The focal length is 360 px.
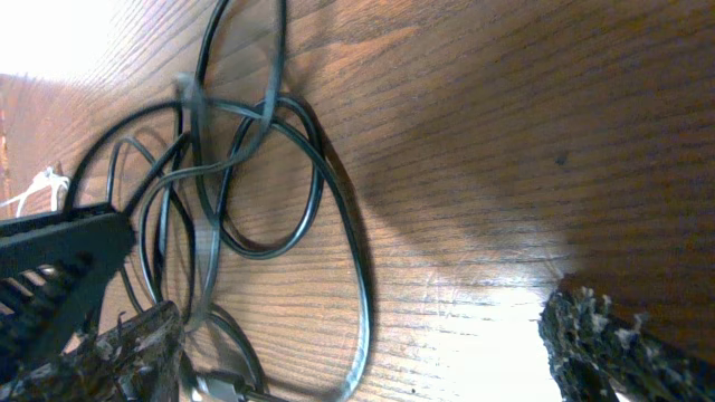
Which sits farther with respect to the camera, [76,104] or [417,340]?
[76,104]

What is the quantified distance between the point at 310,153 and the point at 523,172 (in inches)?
3.18

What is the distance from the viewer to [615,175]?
8.5 cm

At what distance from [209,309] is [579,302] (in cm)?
19.8

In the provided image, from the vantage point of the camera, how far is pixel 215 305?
0.700 feet

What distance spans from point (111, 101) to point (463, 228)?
32.6cm

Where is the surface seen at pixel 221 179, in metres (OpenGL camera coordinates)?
(-0.072, 0.011, -0.196)

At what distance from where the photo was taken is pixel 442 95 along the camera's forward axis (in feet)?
0.36

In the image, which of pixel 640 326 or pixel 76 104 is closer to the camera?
pixel 640 326

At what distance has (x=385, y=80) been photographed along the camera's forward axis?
0.12 metres

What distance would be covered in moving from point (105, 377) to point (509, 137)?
108 mm

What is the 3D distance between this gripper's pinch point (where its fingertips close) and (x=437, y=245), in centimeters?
4.0

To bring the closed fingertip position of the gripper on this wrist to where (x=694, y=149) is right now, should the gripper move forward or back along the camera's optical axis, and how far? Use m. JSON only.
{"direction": "back", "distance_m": 0.019}

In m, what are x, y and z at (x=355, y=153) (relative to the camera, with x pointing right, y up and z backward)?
(0.001, 0.017, -0.135)

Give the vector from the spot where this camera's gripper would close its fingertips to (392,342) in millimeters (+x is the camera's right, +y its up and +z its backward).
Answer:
(14, -17, -36)

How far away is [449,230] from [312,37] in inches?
3.72

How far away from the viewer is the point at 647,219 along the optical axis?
8.1 cm

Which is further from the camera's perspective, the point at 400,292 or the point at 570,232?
the point at 400,292

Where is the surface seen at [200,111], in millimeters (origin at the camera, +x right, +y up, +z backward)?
(-88, 51, -207)

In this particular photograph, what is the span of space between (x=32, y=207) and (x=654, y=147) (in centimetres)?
76.5

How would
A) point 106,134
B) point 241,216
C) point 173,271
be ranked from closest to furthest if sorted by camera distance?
point 241,216, point 173,271, point 106,134

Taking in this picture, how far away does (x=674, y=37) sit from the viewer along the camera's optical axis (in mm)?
76

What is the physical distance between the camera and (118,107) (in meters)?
0.30

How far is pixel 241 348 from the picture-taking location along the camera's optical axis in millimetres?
194

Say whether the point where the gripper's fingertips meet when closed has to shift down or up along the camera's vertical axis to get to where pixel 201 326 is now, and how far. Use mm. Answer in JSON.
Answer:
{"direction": "down", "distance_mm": 45}

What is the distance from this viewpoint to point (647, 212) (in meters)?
0.08

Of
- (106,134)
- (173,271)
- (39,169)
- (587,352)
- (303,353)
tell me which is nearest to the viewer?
(587,352)
